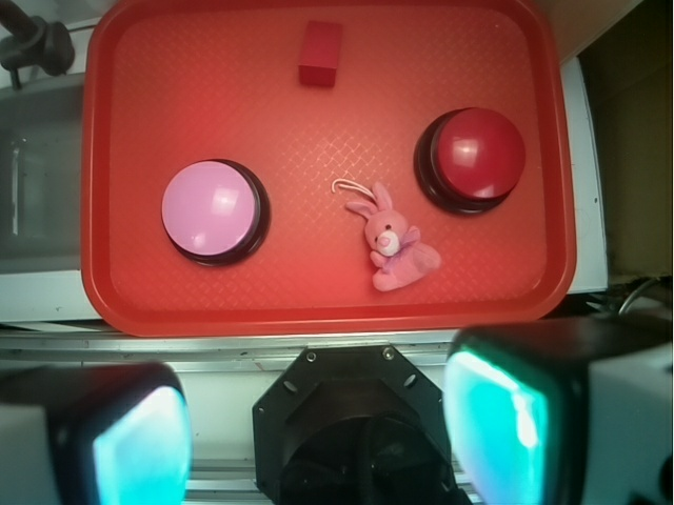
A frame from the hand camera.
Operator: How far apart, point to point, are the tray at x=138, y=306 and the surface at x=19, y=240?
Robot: approx. 13.1 centimetres
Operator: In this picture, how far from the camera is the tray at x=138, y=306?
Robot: approx. 29.0 centimetres
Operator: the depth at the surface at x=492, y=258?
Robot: approx. 29.9 centimetres
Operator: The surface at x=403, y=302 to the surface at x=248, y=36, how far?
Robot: approx. 27.5 centimetres
